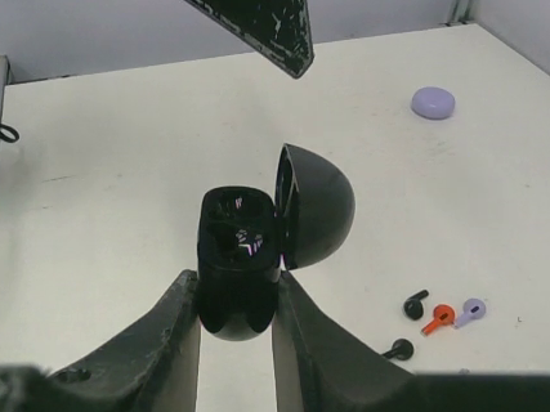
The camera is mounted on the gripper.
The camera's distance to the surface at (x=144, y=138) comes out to 0.56 meters.
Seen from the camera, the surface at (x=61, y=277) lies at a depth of 0.41 meters.
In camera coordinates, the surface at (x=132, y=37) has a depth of 0.73 meters.
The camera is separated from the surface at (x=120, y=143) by 0.55 meters.
